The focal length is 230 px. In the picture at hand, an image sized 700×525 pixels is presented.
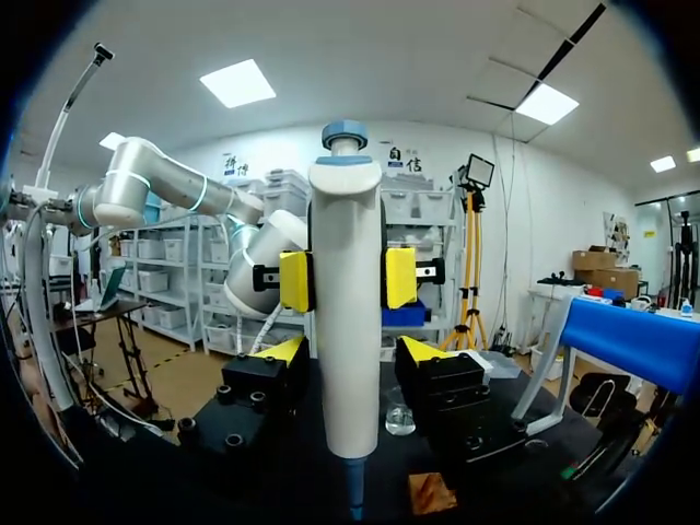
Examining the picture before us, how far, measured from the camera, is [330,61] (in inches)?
54.48

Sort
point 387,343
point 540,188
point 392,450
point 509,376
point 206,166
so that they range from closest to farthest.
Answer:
1. point 392,450
2. point 509,376
3. point 387,343
4. point 540,188
5. point 206,166

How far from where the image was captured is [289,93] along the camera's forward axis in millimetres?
1796

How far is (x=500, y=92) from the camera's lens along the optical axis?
4.743 feet

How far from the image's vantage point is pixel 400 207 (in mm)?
1790

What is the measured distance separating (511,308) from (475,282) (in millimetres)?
899

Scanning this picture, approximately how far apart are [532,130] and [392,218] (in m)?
2.245

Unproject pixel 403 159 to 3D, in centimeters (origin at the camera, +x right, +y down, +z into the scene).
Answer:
(51.8, -103.7, 229.6)

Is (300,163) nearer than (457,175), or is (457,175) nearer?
(457,175)

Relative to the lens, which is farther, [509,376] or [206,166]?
[206,166]

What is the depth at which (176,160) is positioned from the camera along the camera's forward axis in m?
2.514

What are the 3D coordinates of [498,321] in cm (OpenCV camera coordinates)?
(162.5, 74.2, 217.7)

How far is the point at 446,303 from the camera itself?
2.093 metres

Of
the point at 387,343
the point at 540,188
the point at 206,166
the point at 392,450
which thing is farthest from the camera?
the point at 206,166

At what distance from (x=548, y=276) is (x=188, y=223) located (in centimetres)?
420.2

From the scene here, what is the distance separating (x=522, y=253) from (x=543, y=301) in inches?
26.14

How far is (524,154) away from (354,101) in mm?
2236

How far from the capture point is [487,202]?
2216 mm

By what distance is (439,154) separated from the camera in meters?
2.268

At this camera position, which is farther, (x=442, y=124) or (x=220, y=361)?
(x=442, y=124)

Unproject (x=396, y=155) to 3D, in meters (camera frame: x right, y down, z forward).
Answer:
(0.449, -1.075, 2.302)

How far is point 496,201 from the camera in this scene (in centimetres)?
220.7

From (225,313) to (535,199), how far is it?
369.1 centimetres
